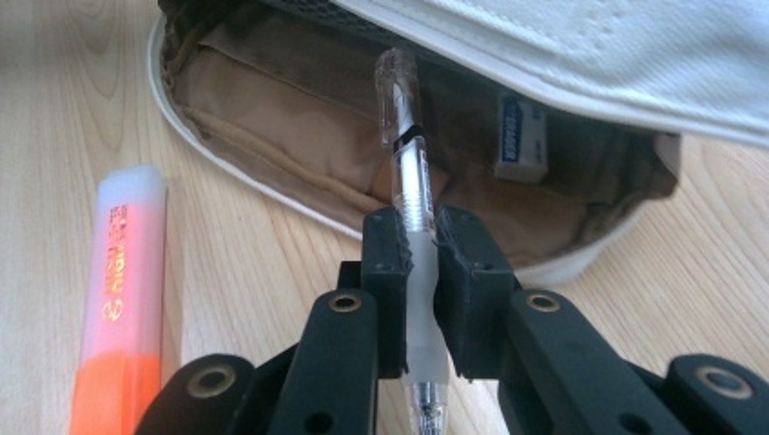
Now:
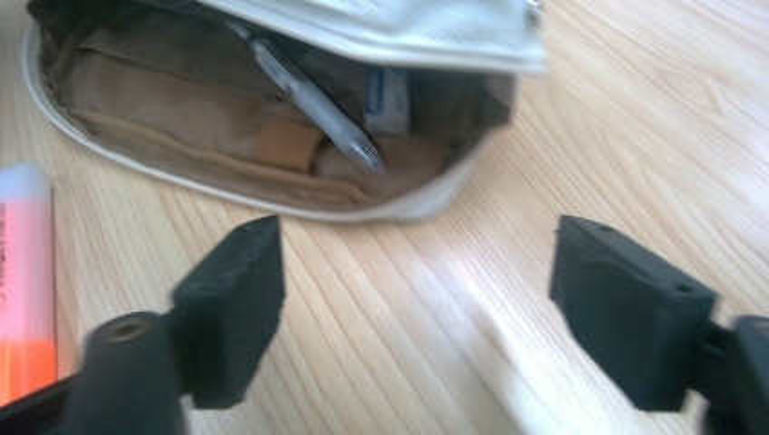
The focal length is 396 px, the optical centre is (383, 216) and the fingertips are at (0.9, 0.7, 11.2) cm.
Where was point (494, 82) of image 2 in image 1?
[664, 146]
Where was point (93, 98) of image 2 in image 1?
[207, 99]
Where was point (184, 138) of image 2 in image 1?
[295, 155]
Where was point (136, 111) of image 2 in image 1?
[249, 118]
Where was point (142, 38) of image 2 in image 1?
[260, 41]
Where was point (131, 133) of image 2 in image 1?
[242, 141]
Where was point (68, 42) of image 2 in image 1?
[188, 37]
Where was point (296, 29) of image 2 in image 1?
[479, 62]
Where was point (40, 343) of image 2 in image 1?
[149, 358]
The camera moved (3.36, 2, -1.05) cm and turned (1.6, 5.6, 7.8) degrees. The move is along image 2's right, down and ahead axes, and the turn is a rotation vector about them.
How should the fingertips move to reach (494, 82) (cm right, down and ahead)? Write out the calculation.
Same point in image 1: (664, 146)
Lens distortion: small
Corrected for the turn = (664, 146) rotated by (-1.6, -5.6, -7.8) degrees = (598, 129)
Disparity in x = 598 - 494 = 104 px
Pixels from centre = 598 - 383 = 215 px
Depth = (focal length * move right - pixels from centre * move ahead) / disparity = (396 * 3.36 - 215 * (-1.05)) / 104 = (1330.56 - (-225.75)) / 104 = 1556.31 / 104 = 15.0 cm
Right of the camera = (x - centre x) * depth / focal length = (494 - 383) * 15.0 / 396 = 4.2 cm
Down from the camera = (y - centre y) * depth / focal length = (82 - 216) * 15.0 / 396 = -5.1 cm
Offset = (right, down, depth) - fingertips = (4.2, -5.1, 15.0) - (0.9, 0.7, 11.2) = (3.3, -5.8, 3.8) cm
Is that point where the fingertips would close? no
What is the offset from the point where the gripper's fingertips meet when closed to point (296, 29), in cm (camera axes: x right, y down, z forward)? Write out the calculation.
Same point in image 1: (479, 62)
Lens distortion: small
Corrected for the turn = (479, 62) rotated by (-1.6, -5.6, -7.8) degrees = (418, 68)
Disparity in x = 418 - 296 = 122 px
Pixels from centre = 418 - 383 = 35 px
Depth = (focal length * move right - pixels from centre * move ahead) / disparity = (396 * 3.36 - 35 * (-1.05)) / 122 = (1330.56 - (-36.75)) / 122 = 1367.31 / 122 = 11.2 cm
Right of the camera = (x - centre x) * depth / focal length = (296 - 383) * 11.2 / 396 = -2.5 cm
Down from the camera = (y - centre y) * depth / focal length = (29 - 216) * 11.2 / 396 = -5.3 cm
Offset = (right, down, depth) - fingertips = (-2.5, -5.3, 11.2) - (0.9, 0.7, 11.2) = (-3.4, -6.0, 0.0) cm
Is that point where the fingertips would close? no
